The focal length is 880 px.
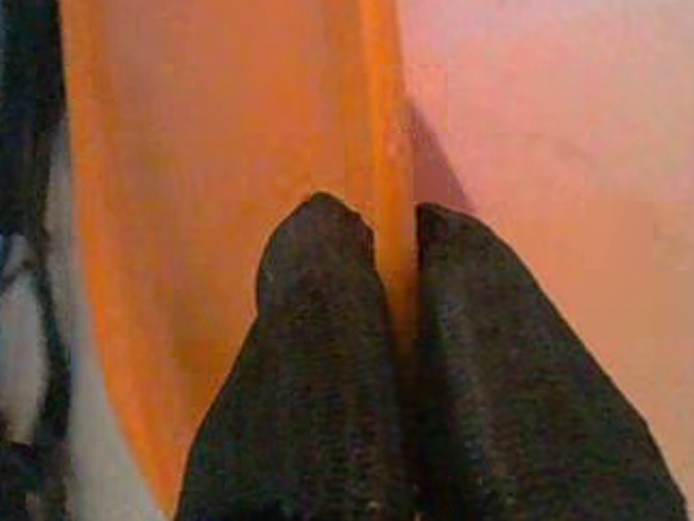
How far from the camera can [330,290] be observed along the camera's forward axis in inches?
2.99

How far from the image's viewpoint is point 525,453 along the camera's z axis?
63 mm

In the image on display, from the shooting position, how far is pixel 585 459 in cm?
6.3

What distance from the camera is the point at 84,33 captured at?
250 millimetres

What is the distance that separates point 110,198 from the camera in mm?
254

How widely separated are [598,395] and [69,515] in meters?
0.378

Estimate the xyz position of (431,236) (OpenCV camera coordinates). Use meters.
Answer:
(0.008, -0.002, 0.083)

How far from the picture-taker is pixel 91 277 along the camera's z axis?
0.872 ft

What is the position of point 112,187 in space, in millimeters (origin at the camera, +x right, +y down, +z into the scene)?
(-69, -21, 252)

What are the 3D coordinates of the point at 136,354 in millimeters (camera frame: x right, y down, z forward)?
(-60, 27, 246)

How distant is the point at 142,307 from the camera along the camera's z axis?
9.57 inches

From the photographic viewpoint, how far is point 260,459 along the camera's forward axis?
0.064 m

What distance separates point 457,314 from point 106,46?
19.7 cm

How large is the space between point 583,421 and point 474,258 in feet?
0.060

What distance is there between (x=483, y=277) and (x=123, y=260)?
0.620 feet

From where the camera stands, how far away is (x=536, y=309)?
7.3cm
